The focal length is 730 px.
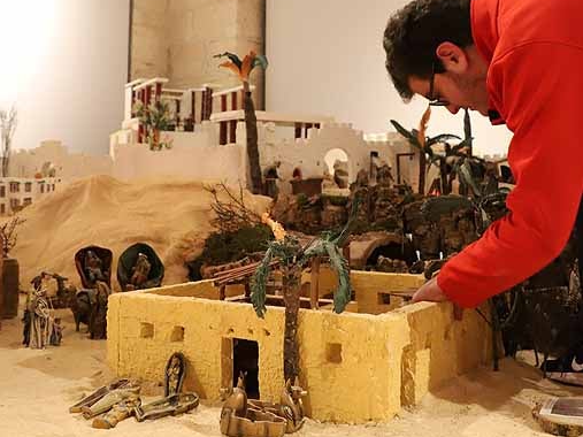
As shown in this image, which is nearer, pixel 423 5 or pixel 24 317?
pixel 423 5

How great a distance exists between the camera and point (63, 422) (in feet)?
8.46

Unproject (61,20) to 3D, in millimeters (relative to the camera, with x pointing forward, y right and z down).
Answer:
(7529, -2401, -2072)

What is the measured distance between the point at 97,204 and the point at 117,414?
3838mm

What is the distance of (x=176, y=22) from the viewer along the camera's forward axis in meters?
9.01

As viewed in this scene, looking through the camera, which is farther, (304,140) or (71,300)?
(304,140)

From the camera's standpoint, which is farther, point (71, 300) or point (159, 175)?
point (159, 175)

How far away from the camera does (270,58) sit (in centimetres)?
860

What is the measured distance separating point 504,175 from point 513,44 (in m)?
3.67

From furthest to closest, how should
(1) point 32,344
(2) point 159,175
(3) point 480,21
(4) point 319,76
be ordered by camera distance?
(4) point 319,76 → (2) point 159,175 → (1) point 32,344 → (3) point 480,21

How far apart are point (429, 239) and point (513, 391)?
4.48ft

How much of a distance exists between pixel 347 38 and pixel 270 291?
16.9 feet

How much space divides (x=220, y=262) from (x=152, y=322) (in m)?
1.84

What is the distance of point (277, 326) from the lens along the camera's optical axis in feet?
8.74

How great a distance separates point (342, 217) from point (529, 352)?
221cm

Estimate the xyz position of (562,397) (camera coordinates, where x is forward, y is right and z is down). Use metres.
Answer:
(2.63, 0.96, 0.63)

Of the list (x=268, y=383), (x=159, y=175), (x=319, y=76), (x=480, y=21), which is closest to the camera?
(x=480, y=21)

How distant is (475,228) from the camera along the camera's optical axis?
12.2 ft

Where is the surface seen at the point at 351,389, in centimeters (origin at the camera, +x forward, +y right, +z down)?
(251, 20, 57)

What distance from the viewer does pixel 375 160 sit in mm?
6660

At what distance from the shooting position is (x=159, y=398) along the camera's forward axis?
2.72m

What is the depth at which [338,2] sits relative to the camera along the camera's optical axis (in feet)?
25.7

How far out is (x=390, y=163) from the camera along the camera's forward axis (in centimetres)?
668
